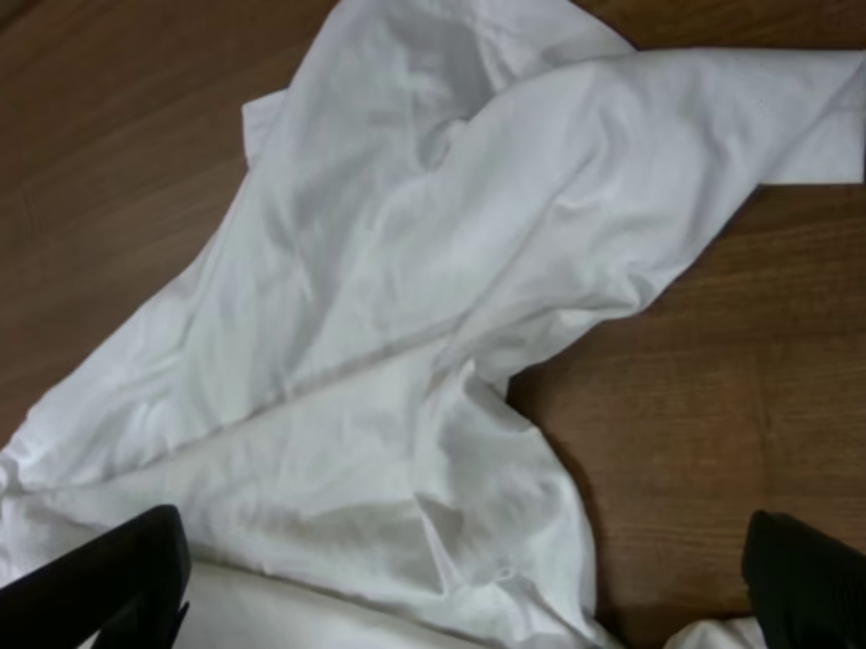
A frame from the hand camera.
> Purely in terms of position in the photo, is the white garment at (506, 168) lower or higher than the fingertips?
Higher.
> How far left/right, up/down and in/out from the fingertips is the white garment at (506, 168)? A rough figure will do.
11 millimetres to the right / 27 millimetres up / 184 millimetres forward.
